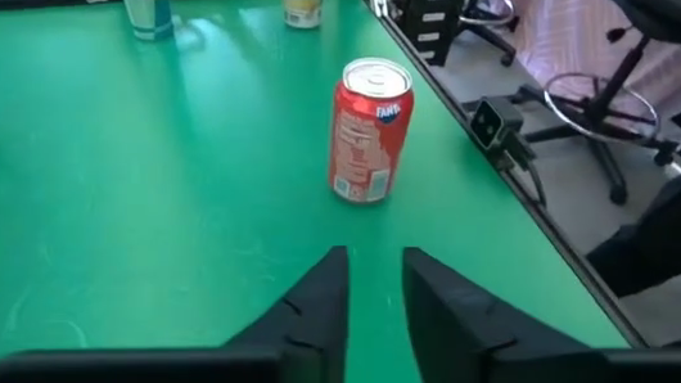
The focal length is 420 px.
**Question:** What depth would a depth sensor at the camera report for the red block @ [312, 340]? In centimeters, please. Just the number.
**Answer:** No red block in view

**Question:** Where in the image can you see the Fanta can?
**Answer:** [370, 130]

